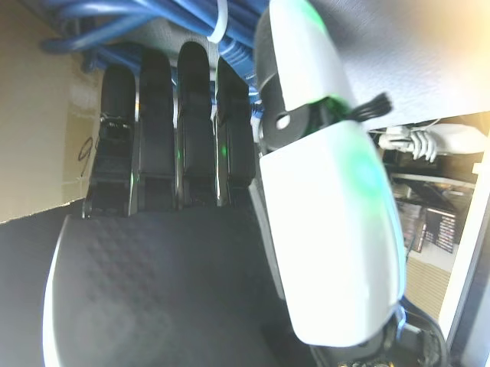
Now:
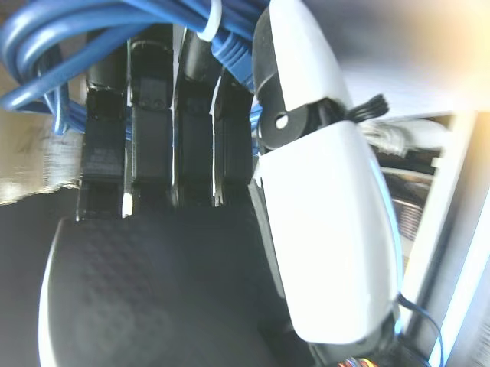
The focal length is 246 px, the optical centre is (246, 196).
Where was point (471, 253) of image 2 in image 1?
out of view
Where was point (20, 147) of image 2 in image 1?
[81, 155]
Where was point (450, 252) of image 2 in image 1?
out of view
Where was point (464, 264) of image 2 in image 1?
out of view
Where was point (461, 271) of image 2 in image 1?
out of view
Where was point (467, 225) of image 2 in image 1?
out of view
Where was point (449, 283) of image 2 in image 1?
out of view
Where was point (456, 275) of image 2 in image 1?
out of view
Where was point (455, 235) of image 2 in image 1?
out of view
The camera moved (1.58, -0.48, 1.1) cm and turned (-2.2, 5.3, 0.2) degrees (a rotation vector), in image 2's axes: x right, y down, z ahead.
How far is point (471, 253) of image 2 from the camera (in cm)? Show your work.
Match in image 1: out of view, so can't triangulate
Depth by eye ≈ 30.9 cm
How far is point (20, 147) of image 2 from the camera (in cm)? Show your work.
Match in image 1: (81, 155)
Lens distortion: too large to triangulate
Depth by eye ≈ 19.1 cm
